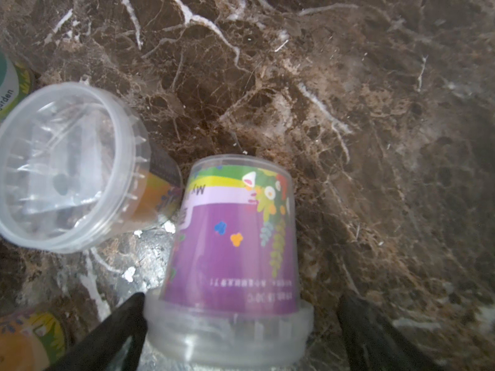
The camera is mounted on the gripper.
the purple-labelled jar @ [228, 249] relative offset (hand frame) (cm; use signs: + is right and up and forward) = [-1, 3, 0]
